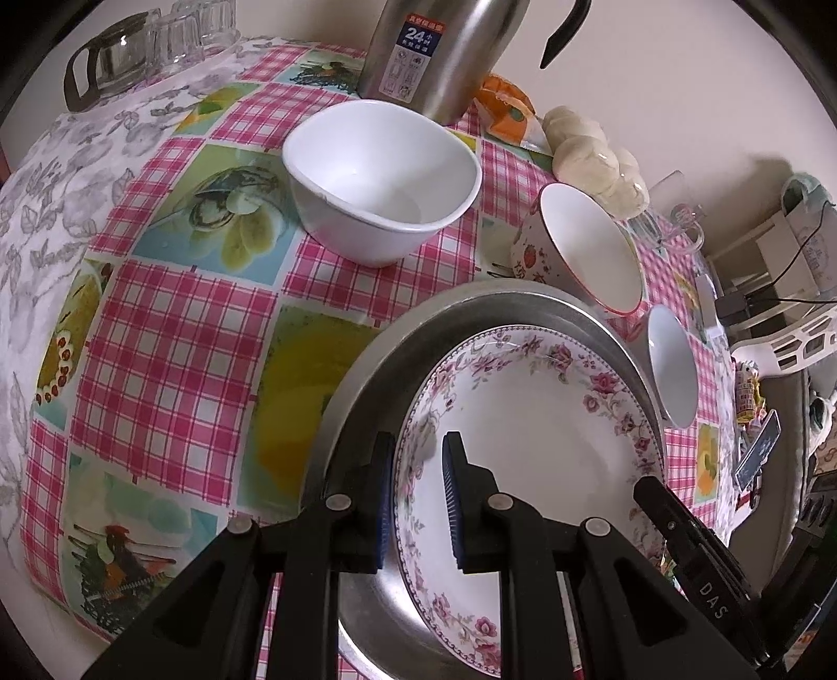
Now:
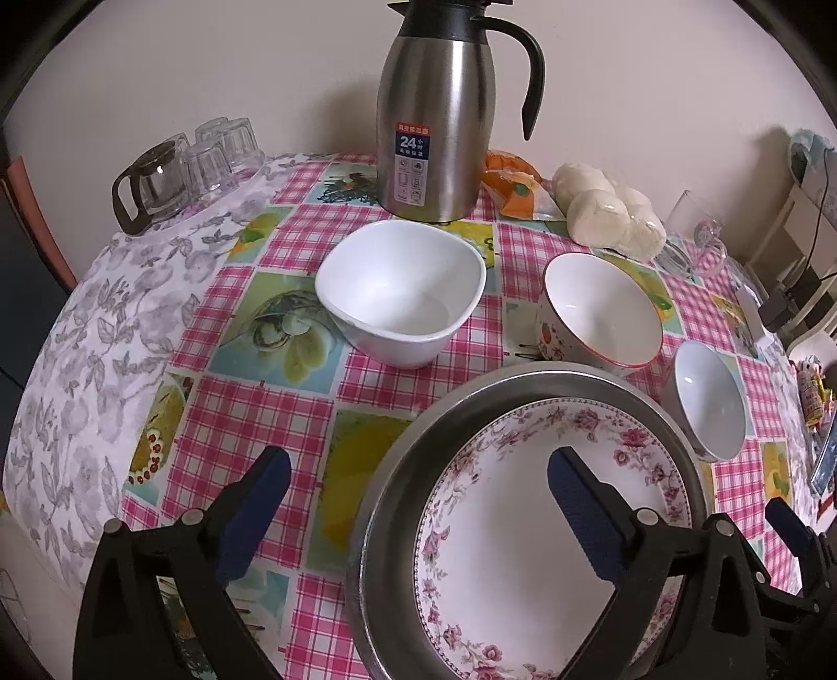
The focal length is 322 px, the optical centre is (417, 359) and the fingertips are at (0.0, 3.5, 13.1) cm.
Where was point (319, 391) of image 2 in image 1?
[261, 280]
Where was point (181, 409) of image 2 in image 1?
[96, 303]
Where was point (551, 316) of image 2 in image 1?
[541, 240]
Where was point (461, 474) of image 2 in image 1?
[438, 395]
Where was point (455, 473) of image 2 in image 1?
[434, 389]
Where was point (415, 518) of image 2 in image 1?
[386, 445]
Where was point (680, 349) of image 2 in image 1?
[653, 310]
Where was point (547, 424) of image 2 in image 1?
[521, 355]
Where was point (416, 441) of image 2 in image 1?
[394, 349]
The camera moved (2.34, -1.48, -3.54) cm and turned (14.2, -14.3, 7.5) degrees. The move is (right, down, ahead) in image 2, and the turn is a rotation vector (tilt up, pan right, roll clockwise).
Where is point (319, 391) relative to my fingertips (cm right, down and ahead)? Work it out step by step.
Match in image 1: (261, 280)
Lens distortion: too large to triangulate
Depth ≈ 23.1 cm
Right of the camera ≈ -7.3 cm
Down from the camera ≈ 2.3 cm
Offset = (right, down, depth) - fingertips = (-7.3, 2.3, 23.1) - (0.0, 3.5, 13.1) = (-7.3, -1.2, 10.0) cm
Is that point where the fingertips would close? no
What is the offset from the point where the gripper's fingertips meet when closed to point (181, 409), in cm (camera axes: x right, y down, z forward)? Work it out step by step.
Match in image 1: (96, 303)
Lens distortion: too large to triangulate
Depth ≈ 21.2 cm
Right of the camera ≈ -19.6 cm
Down from the camera ≈ 4.1 cm
Offset = (right, down, depth) - fingertips = (-19.6, 4.1, 21.2) - (0.0, 3.5, 13.1) = (-19.6, 0.6, 8.1) cm
Is that point where the fingertips would close? no
